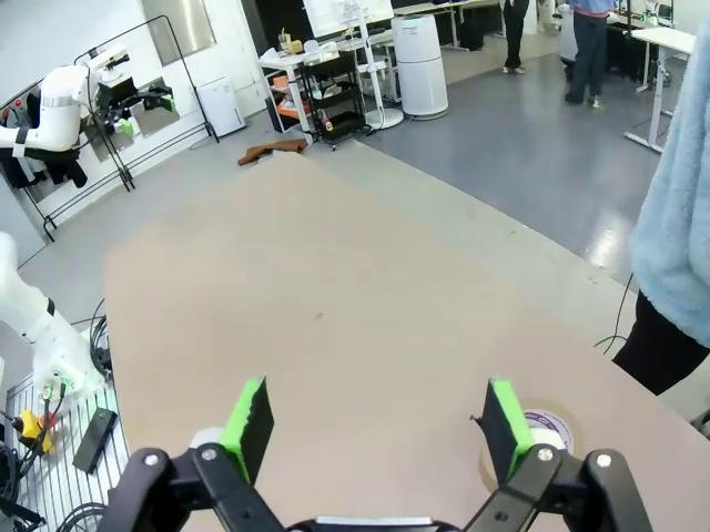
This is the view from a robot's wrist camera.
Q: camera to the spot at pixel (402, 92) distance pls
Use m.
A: Roughly 3.04m
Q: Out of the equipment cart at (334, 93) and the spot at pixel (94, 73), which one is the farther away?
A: The equipment cart at (334, 93)
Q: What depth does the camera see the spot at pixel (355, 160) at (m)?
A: Roughly 2.79m
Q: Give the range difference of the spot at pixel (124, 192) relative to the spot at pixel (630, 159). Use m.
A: Roughly 1.19m
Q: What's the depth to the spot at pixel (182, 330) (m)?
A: Roughly 0.62m
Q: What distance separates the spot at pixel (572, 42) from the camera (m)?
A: Roughly 3.13m
